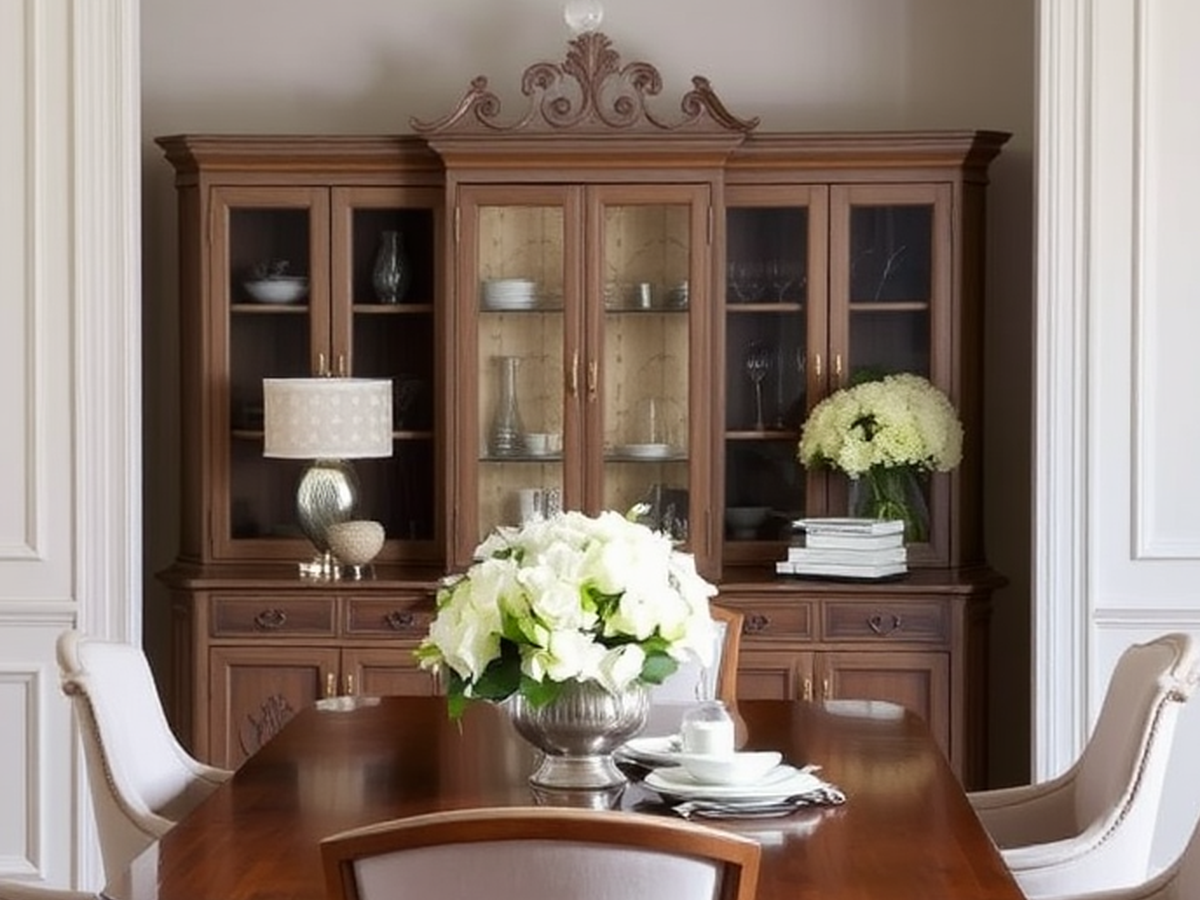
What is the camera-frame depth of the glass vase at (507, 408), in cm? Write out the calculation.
Edges: (506, 356), (506, 460)
Physical span across the line of sight: about 24.8 cm
Span in pixels = 460 - 356 = 104 px
Focal length: about 2320 px
Depth = focal length * physical span / span in pixels = 2320 * 24.8 / 104 = 553.2 cm
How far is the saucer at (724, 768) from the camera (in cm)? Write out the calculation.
Edges: (653, 771), (781, 770)
Physical span across the line of sight: about 17.3 cm
Span in pixels = sqrt((781 - 653)^2 + (771 - 770)^2) = 128 px
Depth = focal length * physical span / span in pixels = 2320 * 17.3 / 128 = 313.6 cm
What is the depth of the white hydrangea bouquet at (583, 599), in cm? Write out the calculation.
Edges: (427, 629), (714, 591)
Physical span across the line of sight: about 37.1 cm
Span in pixels = sqrt((714 - 427)^2 + (629 - 591)^2) = 290 px
Depth = focal length * physical span / span in pixels = 2320 * 37.1 / 290 = 296.8 cm
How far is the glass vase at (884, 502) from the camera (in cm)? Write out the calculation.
Edges: (848, 507), (929, 507)
Physical span across the line of sight: about 18.9 cm
Span in pixels = 929 - 848 = 81 px
Depth = focal length * physical span / span in pixels = 2320 * 18.9 / 81 = 541.3 cm
